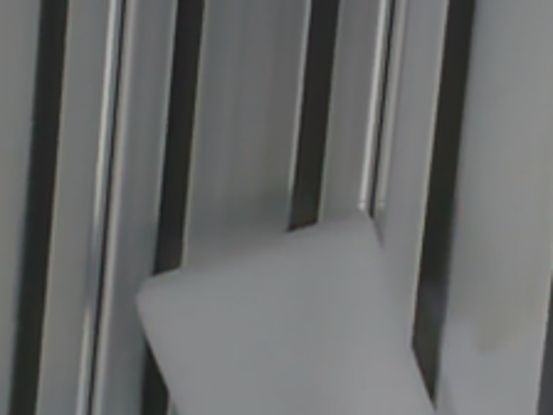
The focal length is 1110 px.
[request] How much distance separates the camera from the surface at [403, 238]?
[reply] roughly 33.5 cm
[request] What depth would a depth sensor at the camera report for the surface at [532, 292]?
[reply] roughly 33.5 cm
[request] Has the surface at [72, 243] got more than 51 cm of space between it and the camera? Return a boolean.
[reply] false
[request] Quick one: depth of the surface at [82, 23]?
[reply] roughly 33.0 cm
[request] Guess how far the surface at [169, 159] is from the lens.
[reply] roughly 33.4 cm
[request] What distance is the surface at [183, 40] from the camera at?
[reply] roughly 33.0 cm
